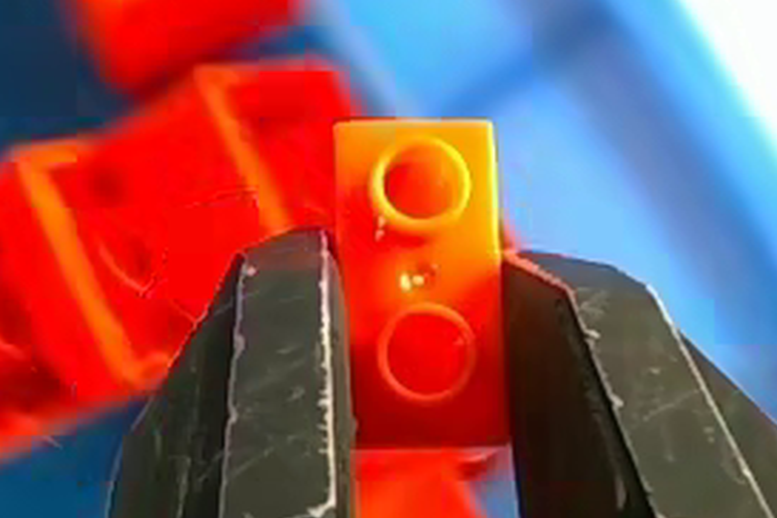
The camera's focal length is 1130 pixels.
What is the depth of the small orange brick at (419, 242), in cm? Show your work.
Physical size: about 3.1 cm
Endpoints: (418, 119), (422, 444)
Size in the image = sqrt((422 - 418)^2 + (444 - 119)^2) = 325 px
Depth = focal length * physical size / size in the image = 1130 * 3.1 / 325 = 10.8 cm
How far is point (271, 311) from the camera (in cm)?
8.7
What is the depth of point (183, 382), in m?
0.081
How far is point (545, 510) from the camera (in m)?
0.089
